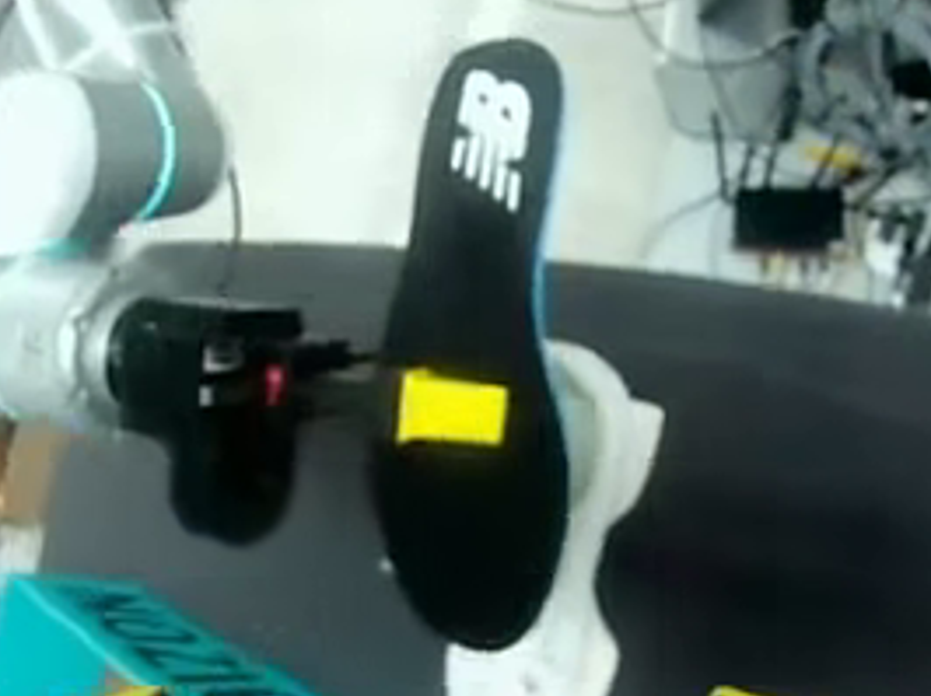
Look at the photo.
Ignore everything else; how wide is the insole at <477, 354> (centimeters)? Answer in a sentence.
The span of the insole at <477, 354> from edge to edge is 6.6cm.
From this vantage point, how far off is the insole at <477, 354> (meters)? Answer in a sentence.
Relative to the camera, the insole at <477, 354> sits at a depth of 0.293m.
